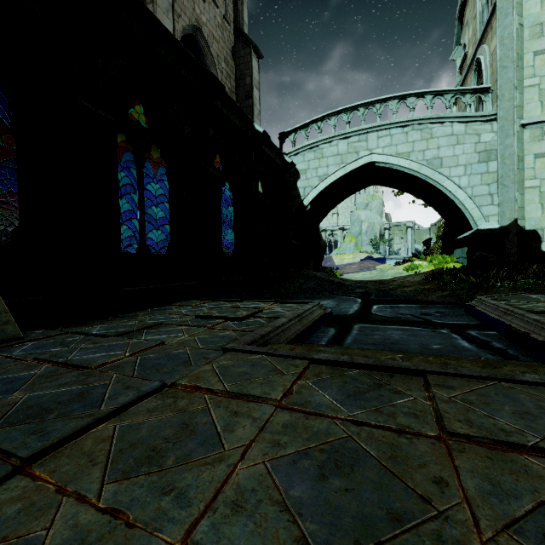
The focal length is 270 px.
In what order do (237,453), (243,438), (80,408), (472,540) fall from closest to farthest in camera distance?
1. (472,540)
2. (237,453)
3. (243,438)
4. (80,408)

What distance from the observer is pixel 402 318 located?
5.31m

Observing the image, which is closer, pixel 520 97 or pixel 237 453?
pixel 237 453

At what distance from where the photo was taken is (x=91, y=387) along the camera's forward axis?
71.1 inches

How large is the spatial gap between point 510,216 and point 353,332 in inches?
385

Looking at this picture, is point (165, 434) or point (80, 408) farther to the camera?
point (80, 408)

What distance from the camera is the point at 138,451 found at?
1.20 metres

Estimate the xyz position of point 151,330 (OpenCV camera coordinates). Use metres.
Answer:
(-1.57, 0.76, 3.53)

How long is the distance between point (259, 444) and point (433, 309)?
624cm

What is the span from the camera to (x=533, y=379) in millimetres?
1685

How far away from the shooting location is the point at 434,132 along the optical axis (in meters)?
11.3

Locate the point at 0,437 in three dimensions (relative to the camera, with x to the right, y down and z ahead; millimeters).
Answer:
(-1274, 772, 1276)

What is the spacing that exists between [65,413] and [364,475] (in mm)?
1539

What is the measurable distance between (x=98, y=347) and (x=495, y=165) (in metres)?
13.9

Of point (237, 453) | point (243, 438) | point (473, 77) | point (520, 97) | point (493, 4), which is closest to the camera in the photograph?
point (237, 453)

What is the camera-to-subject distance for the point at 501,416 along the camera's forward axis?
1.34 metres

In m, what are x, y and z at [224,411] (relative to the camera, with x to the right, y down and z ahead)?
(-0.27, 0.77, 1.51)

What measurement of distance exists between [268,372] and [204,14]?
16.3 m

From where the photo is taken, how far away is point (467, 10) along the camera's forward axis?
1518 centimetres

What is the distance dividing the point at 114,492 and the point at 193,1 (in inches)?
648

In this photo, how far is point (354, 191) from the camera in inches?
611

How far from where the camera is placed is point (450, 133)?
36.4ft

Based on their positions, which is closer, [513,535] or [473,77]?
[513,535]
